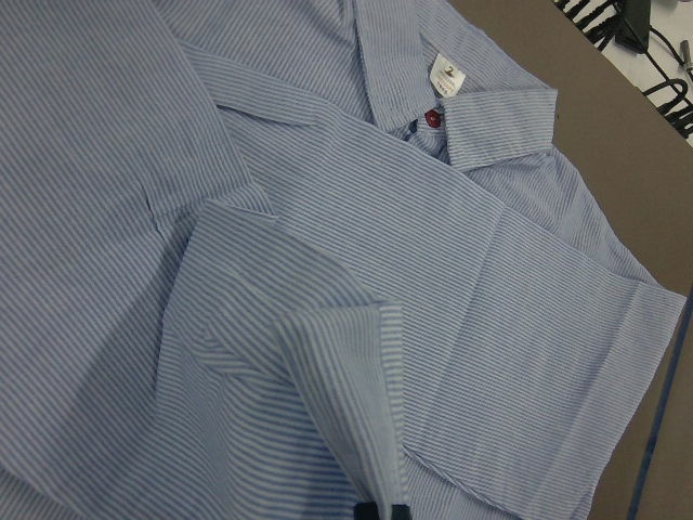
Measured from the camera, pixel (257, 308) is 202 millimeters away.
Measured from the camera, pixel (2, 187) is 229 millimeters away.
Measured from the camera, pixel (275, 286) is 205 millimeters away.
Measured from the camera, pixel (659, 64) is 621 millimeters away.
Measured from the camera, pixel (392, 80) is 322 millimeters away.
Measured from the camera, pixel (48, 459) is 228 millimeters away.
